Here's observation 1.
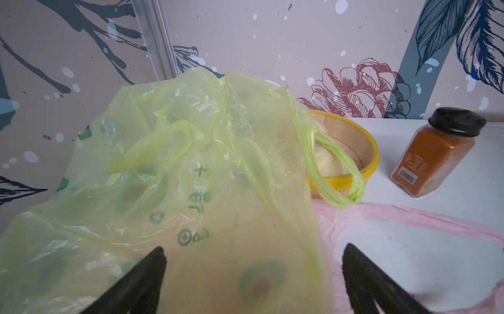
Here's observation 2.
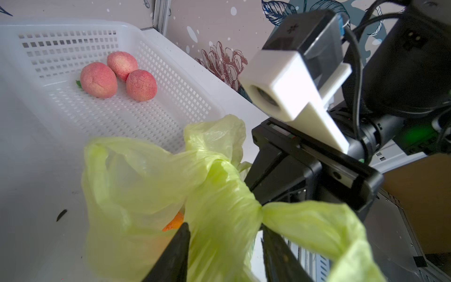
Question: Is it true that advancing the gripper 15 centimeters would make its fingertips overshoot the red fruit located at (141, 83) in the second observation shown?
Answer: Nope

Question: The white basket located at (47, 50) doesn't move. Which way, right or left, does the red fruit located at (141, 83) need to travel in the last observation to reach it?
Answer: Left

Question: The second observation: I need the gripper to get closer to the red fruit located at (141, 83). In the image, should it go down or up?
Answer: Up

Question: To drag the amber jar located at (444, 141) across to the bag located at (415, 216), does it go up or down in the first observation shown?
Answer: Down

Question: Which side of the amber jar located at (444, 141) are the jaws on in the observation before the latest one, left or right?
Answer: Left

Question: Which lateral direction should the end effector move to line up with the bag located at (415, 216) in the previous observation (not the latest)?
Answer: Right

